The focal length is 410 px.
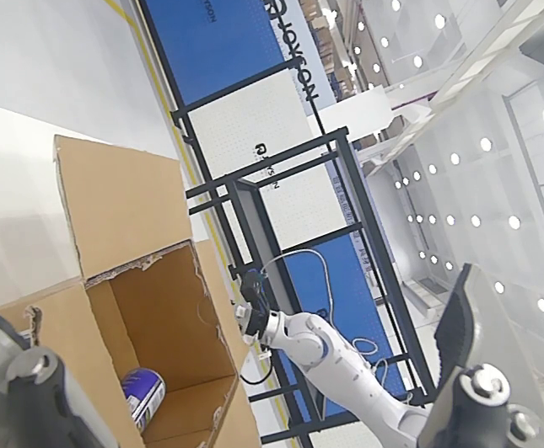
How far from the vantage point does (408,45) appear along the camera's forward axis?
5731 millimetres

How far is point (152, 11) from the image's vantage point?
342.0cm

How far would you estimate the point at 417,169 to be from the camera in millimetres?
6413

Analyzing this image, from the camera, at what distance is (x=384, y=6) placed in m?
5.76

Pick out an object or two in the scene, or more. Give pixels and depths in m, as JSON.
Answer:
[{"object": "can", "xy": [142, 392], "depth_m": 0.512}]

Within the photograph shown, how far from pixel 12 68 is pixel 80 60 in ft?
2.14

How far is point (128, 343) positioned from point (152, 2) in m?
3.54

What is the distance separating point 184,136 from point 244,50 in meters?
0.84

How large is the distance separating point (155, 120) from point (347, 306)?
207.9 cm

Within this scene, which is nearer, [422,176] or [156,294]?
[156,294]

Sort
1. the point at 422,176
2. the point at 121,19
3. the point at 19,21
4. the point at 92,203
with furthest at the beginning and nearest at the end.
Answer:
the point at 422,176
the point at 121,19
the point at 19,21
the point at 92,203

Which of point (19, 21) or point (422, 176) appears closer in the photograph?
point (19, 21)

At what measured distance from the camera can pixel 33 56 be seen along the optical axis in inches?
71.02

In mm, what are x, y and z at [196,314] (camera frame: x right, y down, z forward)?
(-119, 142, 624)

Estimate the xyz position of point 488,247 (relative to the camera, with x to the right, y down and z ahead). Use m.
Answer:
(3.317, 0.353, 6.156)

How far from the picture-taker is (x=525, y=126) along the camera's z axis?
505.1 centimetres

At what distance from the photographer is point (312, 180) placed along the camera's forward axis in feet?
10.91

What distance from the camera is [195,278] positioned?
2.037 feet
